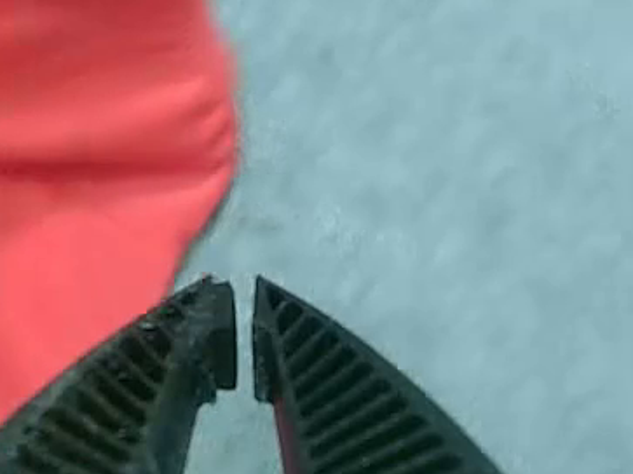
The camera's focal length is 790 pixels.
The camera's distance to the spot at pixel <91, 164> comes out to 21.7 centimetres.
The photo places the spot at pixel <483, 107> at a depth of 36.2 centimetres.
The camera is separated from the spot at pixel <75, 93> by 20.5 centimetres.
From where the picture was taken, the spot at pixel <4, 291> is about 20.1 centimetres away.
